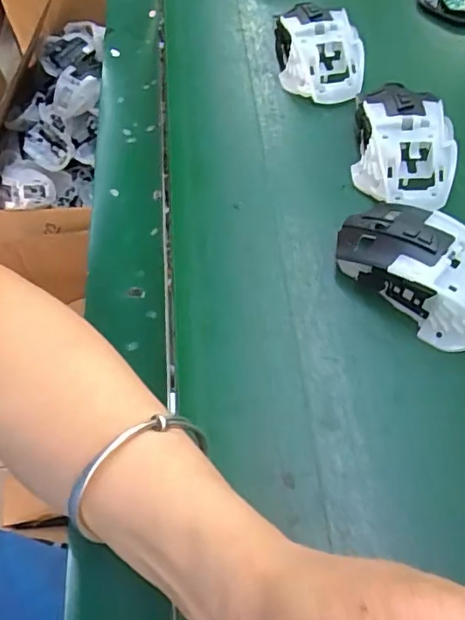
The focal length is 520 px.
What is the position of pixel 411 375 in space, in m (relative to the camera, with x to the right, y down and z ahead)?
(0.095, 0.035, 0.278)

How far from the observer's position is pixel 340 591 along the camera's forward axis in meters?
0.15

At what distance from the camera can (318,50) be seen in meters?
0.38

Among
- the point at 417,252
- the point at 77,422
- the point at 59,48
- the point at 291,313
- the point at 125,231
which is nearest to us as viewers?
the point at 77,422

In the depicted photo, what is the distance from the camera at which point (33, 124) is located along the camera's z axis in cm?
86.3

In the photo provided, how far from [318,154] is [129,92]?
17.2 centimetres

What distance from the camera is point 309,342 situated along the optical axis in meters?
0.30

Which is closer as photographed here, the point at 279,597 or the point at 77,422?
the point at 279,597

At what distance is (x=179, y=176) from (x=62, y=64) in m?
0.63

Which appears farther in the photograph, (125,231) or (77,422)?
(125,231)

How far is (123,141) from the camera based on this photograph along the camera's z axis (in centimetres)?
39.7

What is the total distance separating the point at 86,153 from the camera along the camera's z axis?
0.86m

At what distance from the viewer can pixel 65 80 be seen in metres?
0.83

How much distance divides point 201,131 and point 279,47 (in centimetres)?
10.6

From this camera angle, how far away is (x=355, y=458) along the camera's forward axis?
10.40 inches

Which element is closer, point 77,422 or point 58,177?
point 77,422

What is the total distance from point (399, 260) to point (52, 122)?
2.438 ft

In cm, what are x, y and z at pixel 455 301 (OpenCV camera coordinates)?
(11.7, -0.4, 27.0)

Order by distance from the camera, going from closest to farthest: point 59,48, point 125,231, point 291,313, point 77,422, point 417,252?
point 77,422
point 417,252
point 291,313
point 125,231
point 59,48

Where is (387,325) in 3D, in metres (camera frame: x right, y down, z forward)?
(0.090, 0.009, 0.300)

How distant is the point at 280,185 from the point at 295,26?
0.447 feet

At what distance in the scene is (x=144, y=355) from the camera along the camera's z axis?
0.31m

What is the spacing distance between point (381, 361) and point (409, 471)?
59mm
